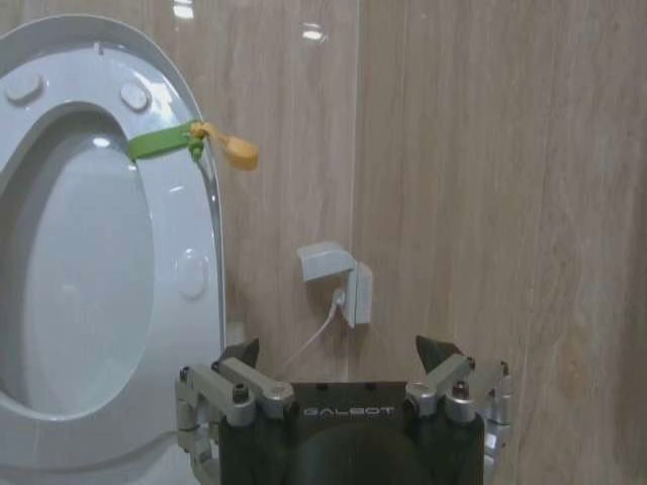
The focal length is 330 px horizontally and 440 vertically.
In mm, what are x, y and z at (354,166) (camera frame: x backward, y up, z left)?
(-785, 144, -60)

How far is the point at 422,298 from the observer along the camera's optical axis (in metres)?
0.537

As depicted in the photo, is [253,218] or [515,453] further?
[253,218]

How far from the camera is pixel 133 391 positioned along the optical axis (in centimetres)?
35.4

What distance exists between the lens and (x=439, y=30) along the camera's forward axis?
49.4 centimetres

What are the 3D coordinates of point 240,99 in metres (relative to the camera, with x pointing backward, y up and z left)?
(-0.729, 0.246, 0.198)

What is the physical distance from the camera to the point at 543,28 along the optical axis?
12.60 inches

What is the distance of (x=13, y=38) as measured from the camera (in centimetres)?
43.6

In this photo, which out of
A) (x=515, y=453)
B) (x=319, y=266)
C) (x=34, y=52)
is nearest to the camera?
(x=515, y=453)

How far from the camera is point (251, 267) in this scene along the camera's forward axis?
740 mm

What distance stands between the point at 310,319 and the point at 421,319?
0.295 m

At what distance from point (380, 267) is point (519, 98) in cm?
38.8

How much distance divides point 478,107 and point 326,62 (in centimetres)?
45.4

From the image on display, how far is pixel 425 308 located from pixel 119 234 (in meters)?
0.458

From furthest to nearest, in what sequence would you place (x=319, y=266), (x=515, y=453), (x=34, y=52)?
(x=319, y=266), (x=34, y=52), (x=515, y=453)

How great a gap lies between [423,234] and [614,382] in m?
0.304

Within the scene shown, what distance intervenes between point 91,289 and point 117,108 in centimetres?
18.6

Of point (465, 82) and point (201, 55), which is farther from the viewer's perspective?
point (201, 55)

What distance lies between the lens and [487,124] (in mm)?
394

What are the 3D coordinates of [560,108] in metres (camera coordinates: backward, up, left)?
(-0.301, 0.095, -0.213)

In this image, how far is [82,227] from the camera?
1.451ft

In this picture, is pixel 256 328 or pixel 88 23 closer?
pixel 88 23

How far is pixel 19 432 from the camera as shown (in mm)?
335
